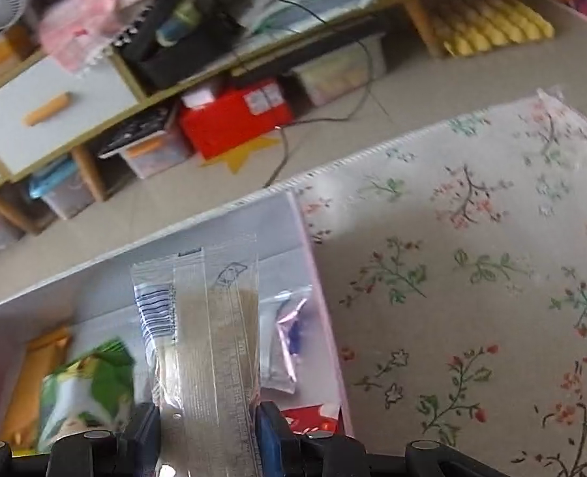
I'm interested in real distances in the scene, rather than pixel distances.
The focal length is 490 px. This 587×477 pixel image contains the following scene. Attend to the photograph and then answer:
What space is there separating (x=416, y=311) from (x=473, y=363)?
4.3cm

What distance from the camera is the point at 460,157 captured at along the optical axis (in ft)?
1.037

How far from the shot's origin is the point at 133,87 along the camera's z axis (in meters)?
0.953

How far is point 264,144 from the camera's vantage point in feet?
3.432

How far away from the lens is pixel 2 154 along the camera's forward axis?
38.44 inches

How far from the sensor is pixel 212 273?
0.501ft

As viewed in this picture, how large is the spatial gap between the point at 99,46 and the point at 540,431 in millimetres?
967

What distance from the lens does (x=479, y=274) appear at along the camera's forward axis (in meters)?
0.248

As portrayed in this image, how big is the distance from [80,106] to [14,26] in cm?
25.1

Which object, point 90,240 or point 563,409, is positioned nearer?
point 563,409

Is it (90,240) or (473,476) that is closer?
(473,476)

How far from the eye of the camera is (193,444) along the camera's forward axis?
121mm

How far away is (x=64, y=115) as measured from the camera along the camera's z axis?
3.129ft

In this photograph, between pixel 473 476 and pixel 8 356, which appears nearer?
pixel 473 476

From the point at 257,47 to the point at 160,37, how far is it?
0.191m

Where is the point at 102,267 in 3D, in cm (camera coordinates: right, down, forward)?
(-12.3, 1.8, 30.0)

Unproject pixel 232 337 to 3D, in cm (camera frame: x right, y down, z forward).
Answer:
(-1.7, 2.8, 13.8)

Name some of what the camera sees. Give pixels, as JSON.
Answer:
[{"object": "yellow-orange packet", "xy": [42, 368]}, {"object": "clear packet", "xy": [208, 355]}, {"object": "small clear pouch", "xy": [286, 342]}]
